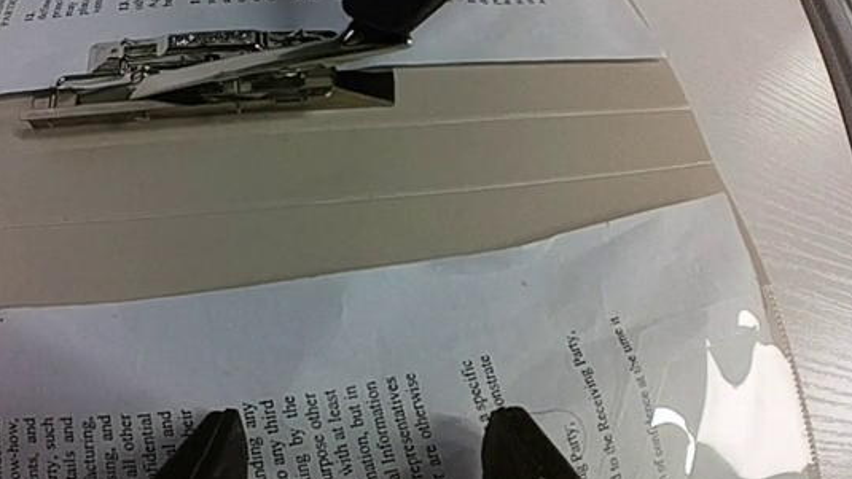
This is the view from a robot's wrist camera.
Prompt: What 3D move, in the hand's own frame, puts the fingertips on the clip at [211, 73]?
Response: 4.1cm to the left, then 4.9cm up, then 7.5cm forward

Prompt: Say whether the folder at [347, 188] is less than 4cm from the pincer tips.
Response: No

